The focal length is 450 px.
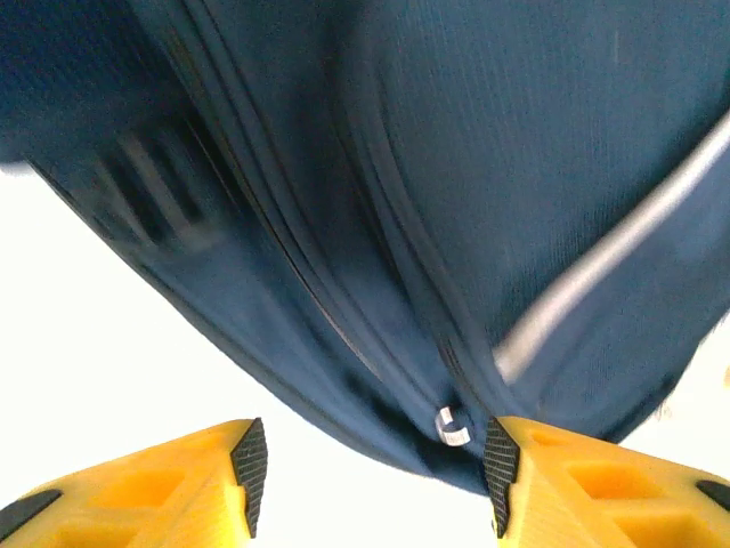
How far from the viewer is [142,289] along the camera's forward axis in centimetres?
16.7

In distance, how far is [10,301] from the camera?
14.7 centimetres

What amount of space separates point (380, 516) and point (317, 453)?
2.61 inches

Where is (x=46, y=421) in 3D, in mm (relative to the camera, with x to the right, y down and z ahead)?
(-116, 53, 158)

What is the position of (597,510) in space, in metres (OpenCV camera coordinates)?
(0.030, 0.031, 0.057)

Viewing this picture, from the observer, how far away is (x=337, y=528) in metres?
0.239

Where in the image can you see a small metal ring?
(453,426)

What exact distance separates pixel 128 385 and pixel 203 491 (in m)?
0.129

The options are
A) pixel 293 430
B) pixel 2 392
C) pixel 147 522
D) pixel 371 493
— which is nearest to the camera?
pixel 147 522

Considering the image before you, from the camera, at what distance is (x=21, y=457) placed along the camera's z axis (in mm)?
156

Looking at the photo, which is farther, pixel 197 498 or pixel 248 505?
pixel 248 505

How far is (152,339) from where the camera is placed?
0.567 ft

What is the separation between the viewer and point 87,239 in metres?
0.155

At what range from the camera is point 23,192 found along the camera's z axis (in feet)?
0.472

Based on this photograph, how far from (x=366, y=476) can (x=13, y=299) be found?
184 mm

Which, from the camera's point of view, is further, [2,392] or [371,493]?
[371,493]

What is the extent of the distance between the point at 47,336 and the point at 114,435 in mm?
47

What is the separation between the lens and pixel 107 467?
0.070 meters
